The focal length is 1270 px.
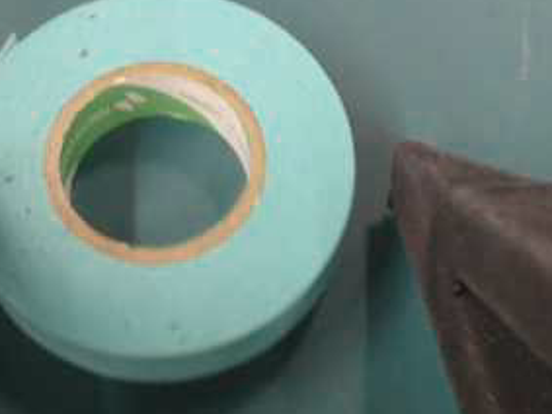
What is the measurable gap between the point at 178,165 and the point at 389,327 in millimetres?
38

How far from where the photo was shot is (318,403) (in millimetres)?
169

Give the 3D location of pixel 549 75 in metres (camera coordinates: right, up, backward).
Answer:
(0.040, 0.019, -0.190)

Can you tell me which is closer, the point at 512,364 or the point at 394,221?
the point at 512,364

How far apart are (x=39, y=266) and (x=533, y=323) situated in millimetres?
66

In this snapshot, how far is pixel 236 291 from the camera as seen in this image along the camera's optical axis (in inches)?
6.26

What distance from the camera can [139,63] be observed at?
0.173 m

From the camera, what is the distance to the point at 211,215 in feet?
0.590

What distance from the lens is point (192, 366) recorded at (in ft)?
0.524

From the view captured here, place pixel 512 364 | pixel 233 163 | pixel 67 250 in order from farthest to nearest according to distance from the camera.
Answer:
pixel 233 163, pixel 67 250, pixel 512 364

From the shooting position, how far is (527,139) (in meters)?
0.186

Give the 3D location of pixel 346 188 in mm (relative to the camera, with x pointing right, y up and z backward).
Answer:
(9, 2, -165)

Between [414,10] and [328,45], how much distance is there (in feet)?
0.048

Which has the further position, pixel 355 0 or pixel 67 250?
pixel 355 0

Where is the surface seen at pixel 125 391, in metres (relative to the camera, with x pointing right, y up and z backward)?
(-0.020, -0.025, -0.169)

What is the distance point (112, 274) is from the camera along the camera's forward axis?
16.0 cm

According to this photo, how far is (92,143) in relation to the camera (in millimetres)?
183

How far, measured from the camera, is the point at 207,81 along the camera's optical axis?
172 millimetres

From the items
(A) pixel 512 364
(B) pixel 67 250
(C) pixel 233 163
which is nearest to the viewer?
(A) pixel 512 364

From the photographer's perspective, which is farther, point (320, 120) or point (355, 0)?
point (355, 0)

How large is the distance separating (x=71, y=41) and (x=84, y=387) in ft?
0.155

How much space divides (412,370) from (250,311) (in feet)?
0.086
